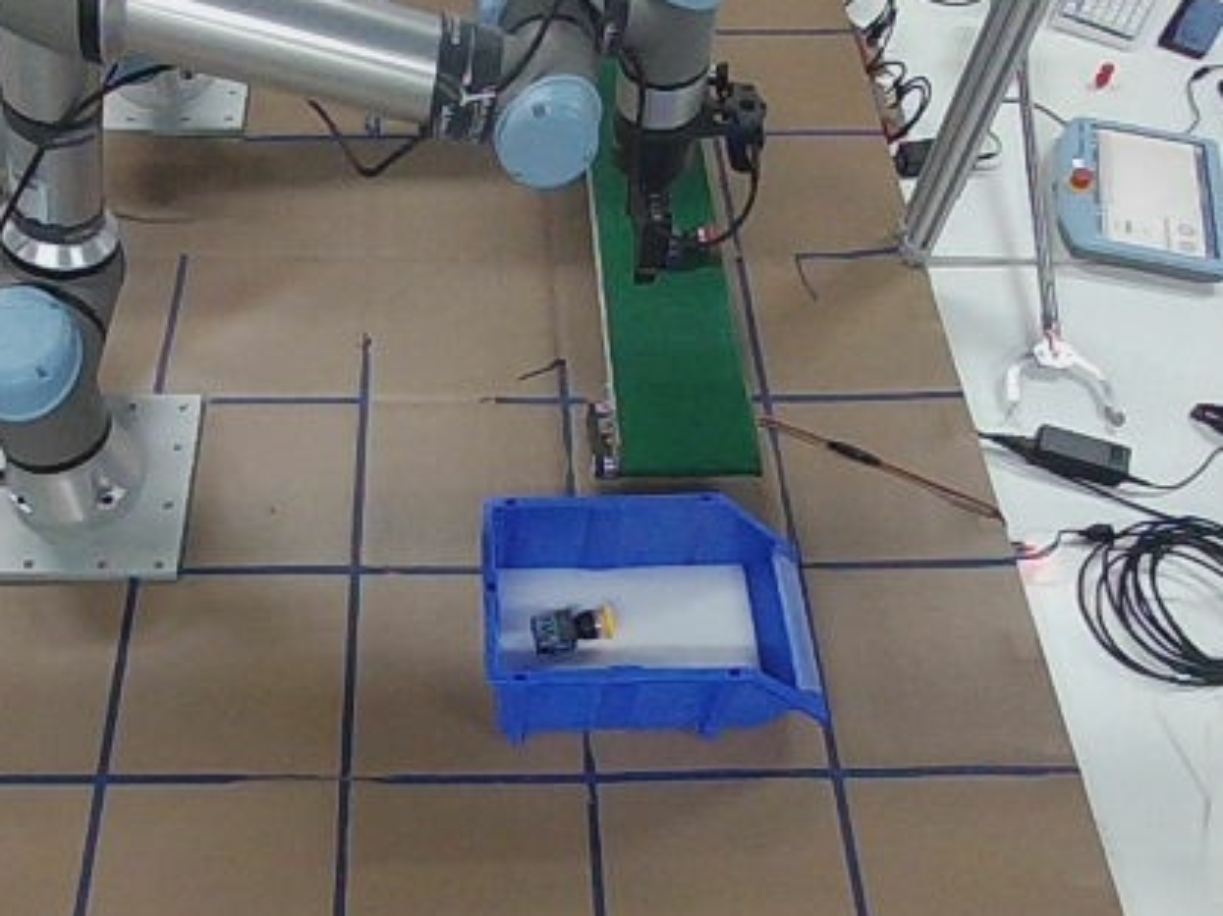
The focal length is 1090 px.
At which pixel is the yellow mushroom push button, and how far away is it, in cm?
(555, 631), 107.9 cm
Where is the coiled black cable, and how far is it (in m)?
(1186, 599), 1.237 m
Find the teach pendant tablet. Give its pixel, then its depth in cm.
(1124, 195), 152.2 cm
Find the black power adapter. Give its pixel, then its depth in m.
(1059, 449), 1.327 m
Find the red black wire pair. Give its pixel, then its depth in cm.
(847, 452), 124.9 cm
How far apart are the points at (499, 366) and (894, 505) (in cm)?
48.4
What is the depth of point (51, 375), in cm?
102.8
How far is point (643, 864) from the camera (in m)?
1.02
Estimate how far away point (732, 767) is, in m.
1.06
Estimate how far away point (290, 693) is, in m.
1.11
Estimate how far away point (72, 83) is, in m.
0.92
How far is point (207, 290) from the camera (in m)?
1.39
